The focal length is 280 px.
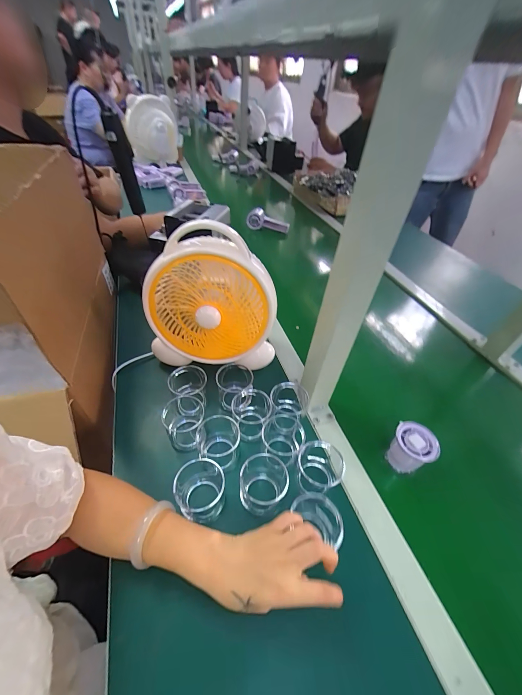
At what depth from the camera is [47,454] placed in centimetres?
29.2

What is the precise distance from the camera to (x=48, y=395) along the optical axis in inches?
14.75

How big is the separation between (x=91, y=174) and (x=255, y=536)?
2.862ft

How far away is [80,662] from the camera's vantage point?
1.004 feet

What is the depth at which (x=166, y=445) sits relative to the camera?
1.417 ft

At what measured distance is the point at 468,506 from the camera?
2.498ft

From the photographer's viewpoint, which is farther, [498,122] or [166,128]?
[166,128]

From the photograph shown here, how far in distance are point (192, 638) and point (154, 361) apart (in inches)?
15.42

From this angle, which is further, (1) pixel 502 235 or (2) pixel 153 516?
(1) pixel 502 235

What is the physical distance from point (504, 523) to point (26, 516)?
95.7 cm

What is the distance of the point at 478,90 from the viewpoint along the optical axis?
1.027 metres

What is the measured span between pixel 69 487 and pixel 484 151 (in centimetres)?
178.4

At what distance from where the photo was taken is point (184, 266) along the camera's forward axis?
0.529 meters

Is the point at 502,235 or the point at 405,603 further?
the point at 502,235

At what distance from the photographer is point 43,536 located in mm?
267

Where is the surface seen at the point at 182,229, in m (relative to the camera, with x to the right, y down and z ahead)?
(-0.108, -0.163, 0.393)

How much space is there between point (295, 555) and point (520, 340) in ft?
2.015

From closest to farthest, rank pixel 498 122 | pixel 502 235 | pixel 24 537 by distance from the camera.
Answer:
pixel 24 537
pixel 498 122
pixel 502 235

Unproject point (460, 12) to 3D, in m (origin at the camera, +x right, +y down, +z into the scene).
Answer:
(0.125, -0.209, 0.178)

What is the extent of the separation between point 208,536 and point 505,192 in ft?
7.280

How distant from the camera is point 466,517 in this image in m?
0.762

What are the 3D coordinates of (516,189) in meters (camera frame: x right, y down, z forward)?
(1.411, -0.873, 1.570)

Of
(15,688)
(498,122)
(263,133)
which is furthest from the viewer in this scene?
(263,133)
